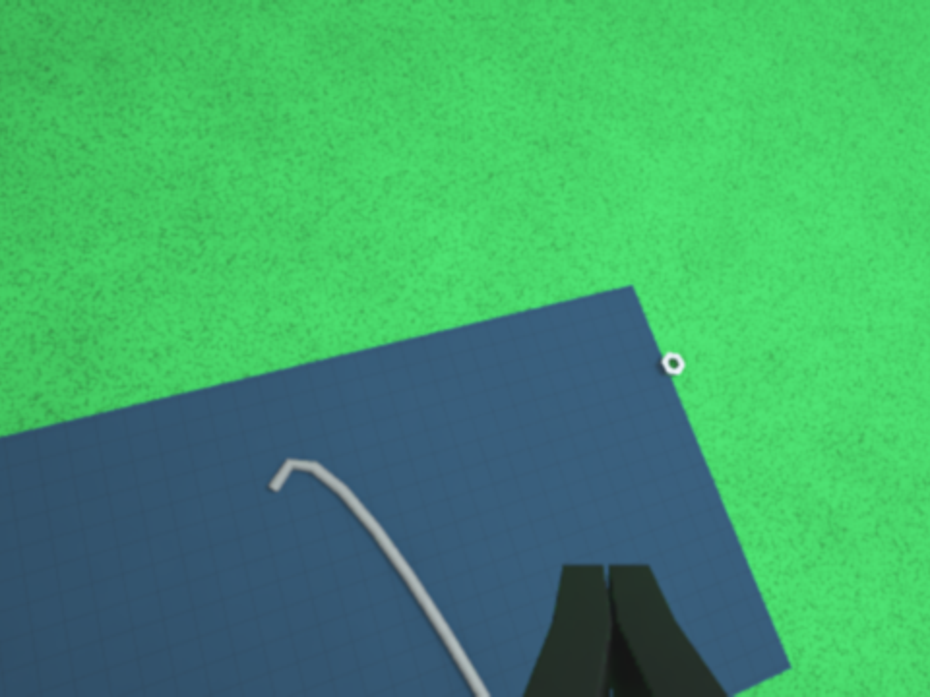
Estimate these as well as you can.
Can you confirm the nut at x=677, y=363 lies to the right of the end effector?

Yes.

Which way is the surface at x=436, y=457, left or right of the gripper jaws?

Left.

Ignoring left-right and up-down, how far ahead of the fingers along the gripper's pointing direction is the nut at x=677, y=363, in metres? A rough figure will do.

0.34 m.

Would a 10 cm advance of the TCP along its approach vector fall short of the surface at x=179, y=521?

Yes.

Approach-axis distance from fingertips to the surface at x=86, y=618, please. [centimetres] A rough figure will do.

19 cm.

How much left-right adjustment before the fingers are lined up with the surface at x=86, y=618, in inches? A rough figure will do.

Left by 9 in.

